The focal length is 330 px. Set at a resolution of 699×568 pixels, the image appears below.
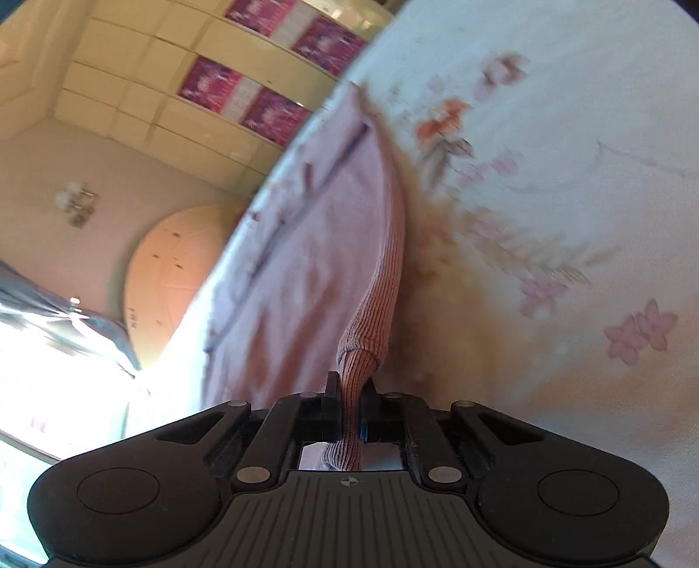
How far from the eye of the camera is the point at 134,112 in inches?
76.39

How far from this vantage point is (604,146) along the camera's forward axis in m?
0.109

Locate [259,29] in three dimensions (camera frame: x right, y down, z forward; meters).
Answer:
(-0.700, -2.074, 1.751)

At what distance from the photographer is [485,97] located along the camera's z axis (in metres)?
0.195

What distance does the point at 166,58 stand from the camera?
67.44 inches

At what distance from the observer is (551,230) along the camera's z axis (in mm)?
129

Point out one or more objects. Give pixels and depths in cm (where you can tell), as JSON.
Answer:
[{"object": "bright window", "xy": [52, 358]}, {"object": "round wooden panel", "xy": [174, 271], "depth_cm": 170.7}, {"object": "bedspread", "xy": [545, 174], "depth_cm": 13.8}]

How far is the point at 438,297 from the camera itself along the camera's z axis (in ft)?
0.584

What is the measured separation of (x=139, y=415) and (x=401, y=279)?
4.695 feet

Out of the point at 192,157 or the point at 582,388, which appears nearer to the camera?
the point at 582,388

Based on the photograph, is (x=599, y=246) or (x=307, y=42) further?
(x=307, y=42)

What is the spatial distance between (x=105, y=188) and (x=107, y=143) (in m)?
0.715

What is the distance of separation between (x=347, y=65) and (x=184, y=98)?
1.348 metres

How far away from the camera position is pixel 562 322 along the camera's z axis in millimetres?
113

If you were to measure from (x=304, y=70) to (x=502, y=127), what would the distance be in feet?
8.531

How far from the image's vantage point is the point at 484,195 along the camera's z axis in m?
0.172

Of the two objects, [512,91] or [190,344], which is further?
[190,344]

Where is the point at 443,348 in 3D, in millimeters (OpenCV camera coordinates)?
(48, 24, 163)
